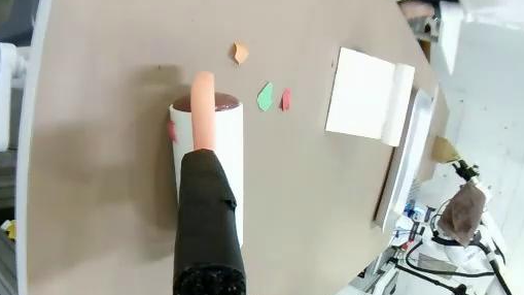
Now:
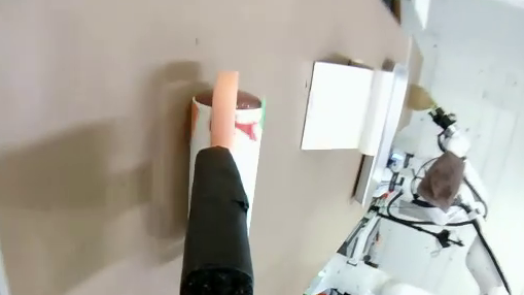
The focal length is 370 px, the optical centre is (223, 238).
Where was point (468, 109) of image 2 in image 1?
[491, 165]
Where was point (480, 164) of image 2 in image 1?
[500, 219]
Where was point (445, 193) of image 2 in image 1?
[465, 226]
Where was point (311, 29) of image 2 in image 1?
[338, 14]
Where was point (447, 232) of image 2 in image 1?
[464, 287]
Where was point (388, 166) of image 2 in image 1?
[409, 216]
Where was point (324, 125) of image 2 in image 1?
[349, 110]
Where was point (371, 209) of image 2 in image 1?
[389, 261]
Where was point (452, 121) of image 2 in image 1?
[475, 173]
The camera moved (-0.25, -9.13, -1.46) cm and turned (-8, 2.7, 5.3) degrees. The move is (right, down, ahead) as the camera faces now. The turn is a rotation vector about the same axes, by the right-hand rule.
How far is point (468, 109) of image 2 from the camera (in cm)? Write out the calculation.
Same point in image 1: (491, 165)
Lens distortion: too large to triangulate
Estimated depth ~ 309.5 cm
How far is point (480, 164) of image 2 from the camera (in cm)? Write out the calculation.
Same point in image 1: (500, 219)
Lens distortion: too large to triangulate
Estimated depth ~ 318.0 cm
